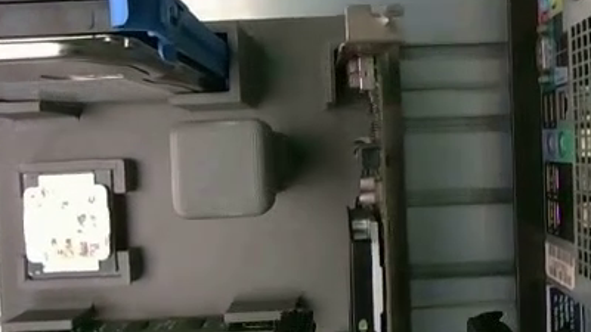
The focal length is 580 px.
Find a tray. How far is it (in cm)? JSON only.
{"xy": [185, 273], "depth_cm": 30.9}
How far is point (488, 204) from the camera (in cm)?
31.8
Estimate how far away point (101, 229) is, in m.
0.292
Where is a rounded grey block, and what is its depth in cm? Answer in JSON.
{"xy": [225, 168], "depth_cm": 16.9}
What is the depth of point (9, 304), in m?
0.306
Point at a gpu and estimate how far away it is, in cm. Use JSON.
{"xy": [368, 304], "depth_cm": 23.7}
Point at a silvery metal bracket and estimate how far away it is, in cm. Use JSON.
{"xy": [361, 24], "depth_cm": 18.9}
